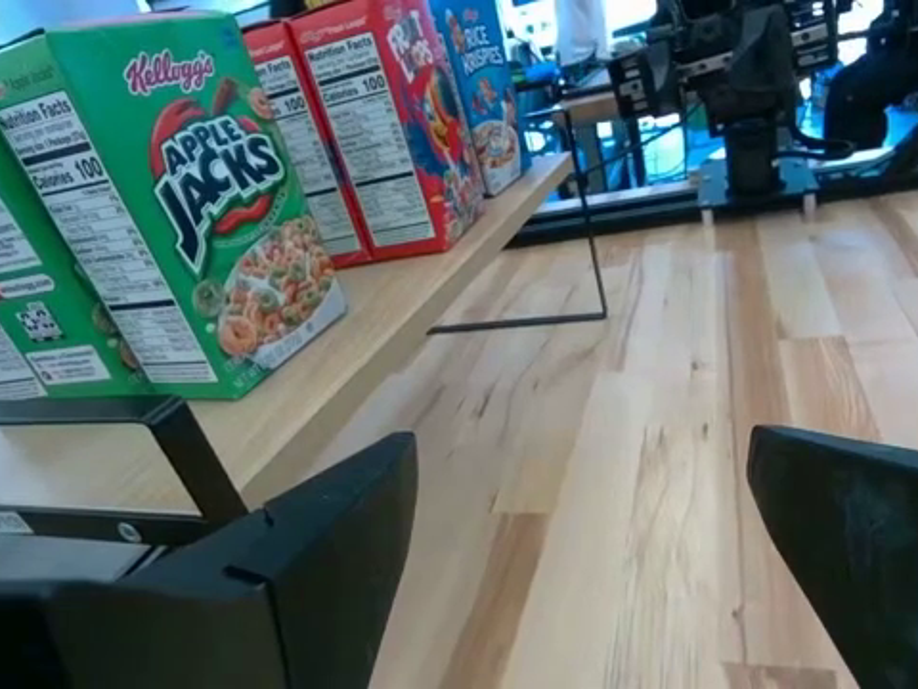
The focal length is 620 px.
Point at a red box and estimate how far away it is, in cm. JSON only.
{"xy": [371, 48], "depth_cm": 27.1}
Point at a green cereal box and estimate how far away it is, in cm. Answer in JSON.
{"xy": [125, 102], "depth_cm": 18.5}
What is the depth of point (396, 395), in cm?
52.3
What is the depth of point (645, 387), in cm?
44.8
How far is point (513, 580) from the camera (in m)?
0.314
